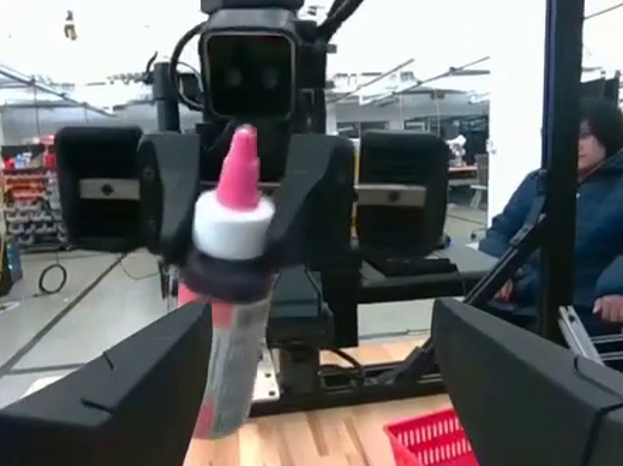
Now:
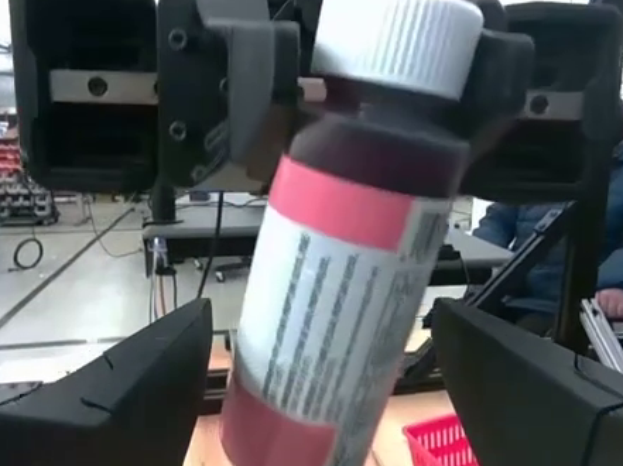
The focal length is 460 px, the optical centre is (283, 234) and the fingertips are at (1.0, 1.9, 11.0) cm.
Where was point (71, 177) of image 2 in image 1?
[91, 243]
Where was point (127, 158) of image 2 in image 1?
[129, 229]
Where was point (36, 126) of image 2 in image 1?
[70, 213]
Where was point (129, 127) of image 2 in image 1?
[128, 208]
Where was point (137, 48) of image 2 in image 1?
[133, 161]
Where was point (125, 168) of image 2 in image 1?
[127, 236]
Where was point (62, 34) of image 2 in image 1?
[85, 158]
